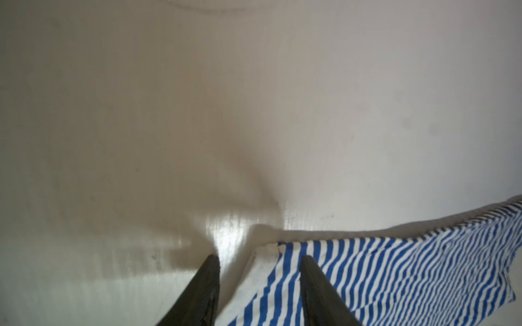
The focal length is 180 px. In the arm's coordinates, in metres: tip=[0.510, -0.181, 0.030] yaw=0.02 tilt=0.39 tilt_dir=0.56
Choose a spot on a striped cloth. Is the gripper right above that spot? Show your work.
Striped cloth: pixel (435, 279)
Where the gripper would land: (255, 260)
Offset right in the image ≈ 0.190 m
Offset up in the image ≈ -0.081 m
Image right, in the arm's axes = (cos(yaw), sin(yaw)) = (cos(0.02), sin(0.02)) = (1.000, 0.020)
Image up, in the arm's axes = (-sin(yaw), cos(yaw)) = (-0.020, 1.000)
Move = offset right × image right + offset up × image up = 0.190 × (1.000, 0.020) + (-0.081) × (-0.020, 1.000) = (0.192, -0.077) m
Goal = tip + move = (0.510, -0.181) + (0.192, -0.077) = (0.702, -0.258) m
Length of the move = √(0.192² + (-0.077)²) = 0.207 m
Lined up (within 0.02 m)? 0.207 ≥ 0.02, so no
